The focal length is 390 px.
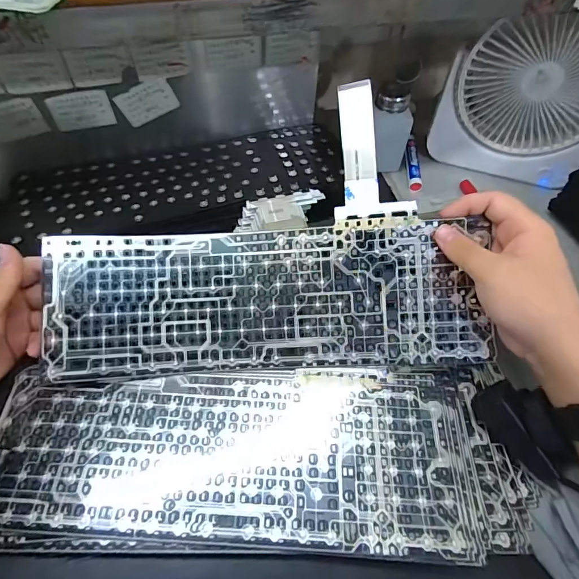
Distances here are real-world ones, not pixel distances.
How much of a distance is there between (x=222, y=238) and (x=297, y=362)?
125 millimetres

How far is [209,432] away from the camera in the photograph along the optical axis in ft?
1.007

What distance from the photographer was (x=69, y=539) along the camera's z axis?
0.267 m

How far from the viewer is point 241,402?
1.048 feet

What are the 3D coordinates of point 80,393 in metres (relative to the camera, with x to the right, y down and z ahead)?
(-0.173, 0.086, 0.322)

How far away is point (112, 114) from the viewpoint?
42.6 cm

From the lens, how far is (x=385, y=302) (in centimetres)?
32.7

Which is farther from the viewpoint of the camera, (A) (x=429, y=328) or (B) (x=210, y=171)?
(B) (x=210, y=171)

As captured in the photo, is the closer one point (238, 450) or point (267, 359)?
point (238, 450)

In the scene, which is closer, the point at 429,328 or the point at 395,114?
the point at 429,328

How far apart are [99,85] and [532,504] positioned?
1.768ft

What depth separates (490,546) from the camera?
27.2 cm

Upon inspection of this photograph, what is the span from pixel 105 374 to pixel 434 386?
27.3cm

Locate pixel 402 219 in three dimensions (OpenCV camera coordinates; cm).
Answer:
(9.2, -5.8, 32.1)

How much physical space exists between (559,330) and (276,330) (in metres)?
0.203

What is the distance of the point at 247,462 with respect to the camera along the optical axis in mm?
295

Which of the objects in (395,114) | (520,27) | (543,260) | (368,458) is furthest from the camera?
(395,114)

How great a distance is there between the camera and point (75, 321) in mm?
319

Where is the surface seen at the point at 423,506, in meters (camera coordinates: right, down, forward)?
(0.096, 0.155, 0.284)

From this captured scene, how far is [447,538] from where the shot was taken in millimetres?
272

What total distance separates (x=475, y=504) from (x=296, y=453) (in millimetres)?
133

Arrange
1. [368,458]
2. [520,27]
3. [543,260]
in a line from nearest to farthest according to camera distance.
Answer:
[543,260], [368,458], [520,27]

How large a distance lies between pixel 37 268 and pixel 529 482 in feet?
1.404
